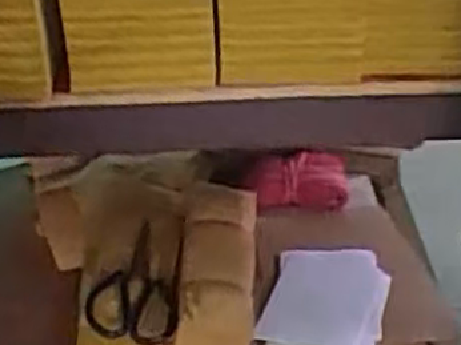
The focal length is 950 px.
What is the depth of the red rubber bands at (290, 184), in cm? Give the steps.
Endpoints: (243, 181), (348, 183)
Physical size ≈ 13.6 cm
Apparent size = √((348 - 243)² + (183 - 181)²) = 105 px
Depth = focal length · physical size / apparent size = 950 · 13.6 / 105 = 123.0 cm
